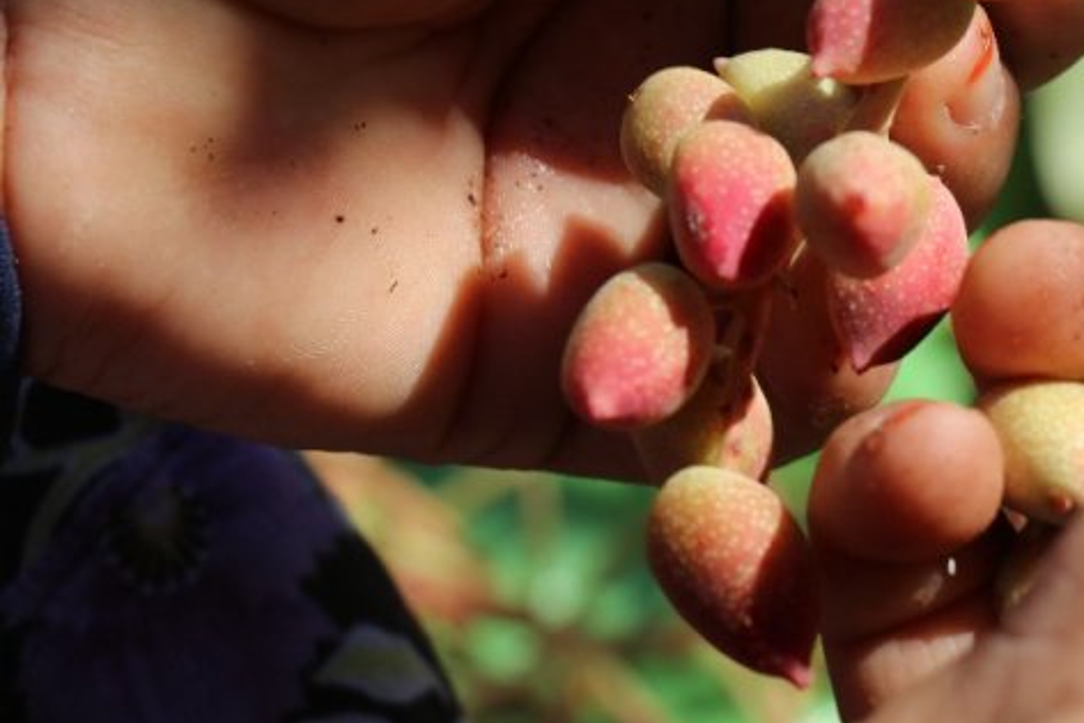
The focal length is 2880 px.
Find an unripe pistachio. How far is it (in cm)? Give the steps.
Location: (736, 570)
Edge pixels: (676, 473), (807, 685)
Apparent span = sqrt((807 - 676)^2 + (685 - 473)^2) = 249 px
Actual span: about 2.2 cm
Depth = focal length * actual span / apparent span = 2880 * 2.2 / 249 = 25.4 cm
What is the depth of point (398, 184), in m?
0.31
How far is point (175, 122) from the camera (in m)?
0.29
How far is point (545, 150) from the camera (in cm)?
31.8
